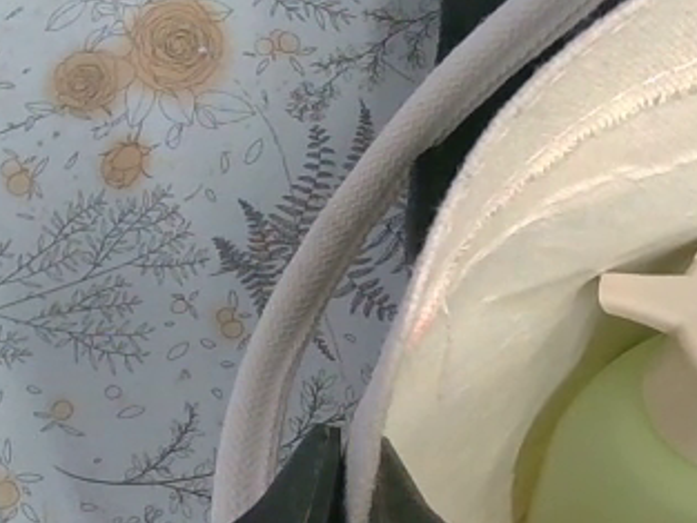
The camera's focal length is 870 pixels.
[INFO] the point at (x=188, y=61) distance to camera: 14.9 inches
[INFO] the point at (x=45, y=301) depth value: 14.3 inches
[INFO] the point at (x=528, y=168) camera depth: 5.2 inches
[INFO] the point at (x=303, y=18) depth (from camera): 15.1 inches
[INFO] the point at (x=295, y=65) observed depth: 15.0 inches
